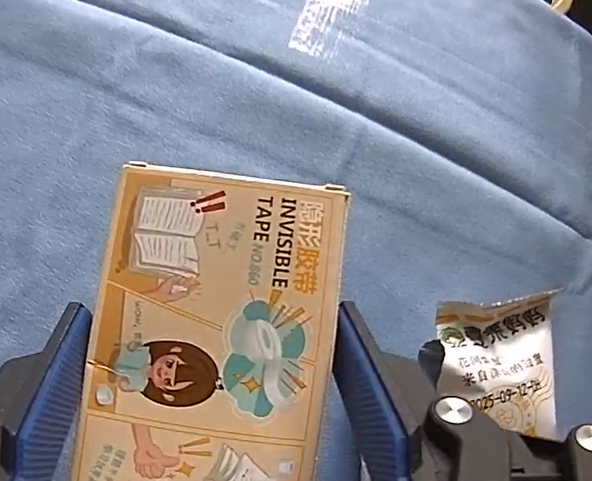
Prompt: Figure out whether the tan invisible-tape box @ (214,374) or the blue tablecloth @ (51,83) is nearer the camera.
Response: tan invisible-tape box

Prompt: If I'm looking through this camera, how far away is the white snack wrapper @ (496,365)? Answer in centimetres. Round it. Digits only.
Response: 15

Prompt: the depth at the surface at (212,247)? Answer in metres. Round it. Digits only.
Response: 0.11

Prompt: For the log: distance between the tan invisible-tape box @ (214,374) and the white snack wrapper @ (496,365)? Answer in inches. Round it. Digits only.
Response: 4

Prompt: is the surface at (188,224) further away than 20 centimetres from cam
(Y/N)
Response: N

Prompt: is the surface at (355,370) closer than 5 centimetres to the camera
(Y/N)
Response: N

